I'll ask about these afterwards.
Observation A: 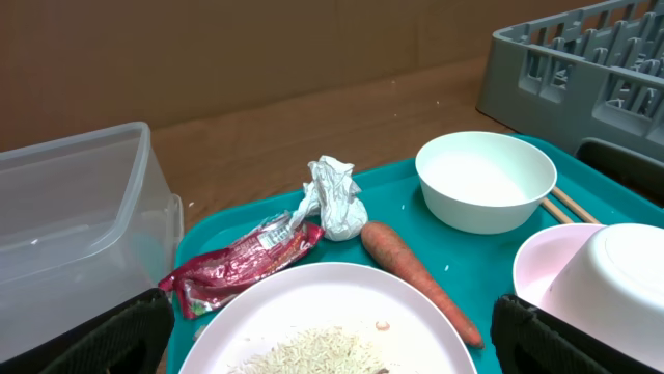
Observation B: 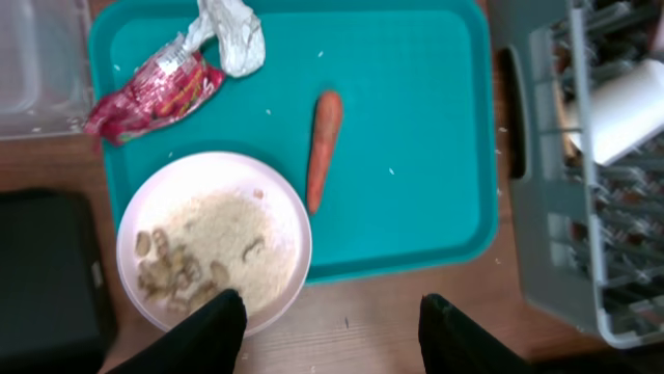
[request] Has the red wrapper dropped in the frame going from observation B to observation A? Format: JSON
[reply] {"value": "yes"}
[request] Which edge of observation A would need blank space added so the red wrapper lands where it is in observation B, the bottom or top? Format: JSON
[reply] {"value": "bottom"}
